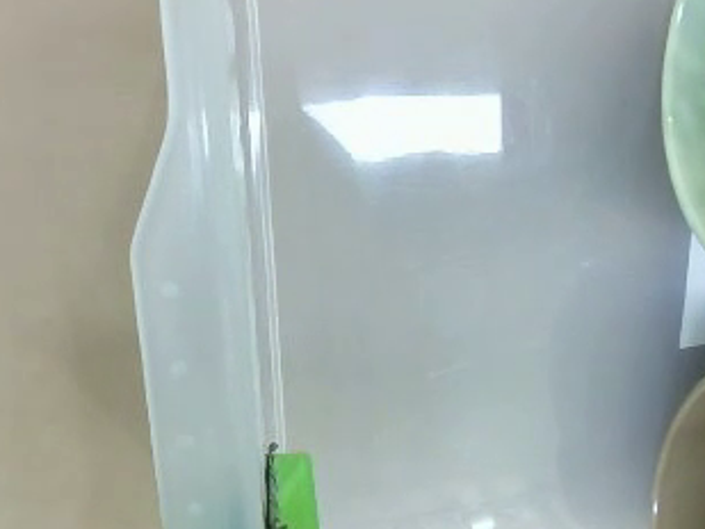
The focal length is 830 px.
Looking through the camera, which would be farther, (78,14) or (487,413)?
(487,413)

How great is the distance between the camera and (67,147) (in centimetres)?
18.3

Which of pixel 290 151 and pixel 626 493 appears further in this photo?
pixel 626 493

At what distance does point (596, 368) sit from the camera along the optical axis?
215 millimetres

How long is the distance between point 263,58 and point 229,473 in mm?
105

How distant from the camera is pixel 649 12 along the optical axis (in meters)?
0.189

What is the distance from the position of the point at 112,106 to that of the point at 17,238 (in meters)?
0.041

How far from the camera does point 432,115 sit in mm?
190

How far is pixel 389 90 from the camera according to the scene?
7.34 inches

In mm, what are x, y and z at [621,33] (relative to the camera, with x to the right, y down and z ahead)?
(67, -55, 190)

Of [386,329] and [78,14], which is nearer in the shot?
[78,14]

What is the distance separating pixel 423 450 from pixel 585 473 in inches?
1.94

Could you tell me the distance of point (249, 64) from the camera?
0.180 meters

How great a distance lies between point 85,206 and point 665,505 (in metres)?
0.164

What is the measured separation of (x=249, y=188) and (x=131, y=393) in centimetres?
6.2

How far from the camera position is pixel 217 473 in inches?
4.10

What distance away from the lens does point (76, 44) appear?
6.95 inches

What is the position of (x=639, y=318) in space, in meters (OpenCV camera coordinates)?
(0.077, 0.014, 0.212)

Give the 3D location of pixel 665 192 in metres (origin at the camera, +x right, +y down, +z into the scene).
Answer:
(0.081, -0.018, 0.203)

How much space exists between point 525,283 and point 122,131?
105 millimetres

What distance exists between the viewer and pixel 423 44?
0.185 meters
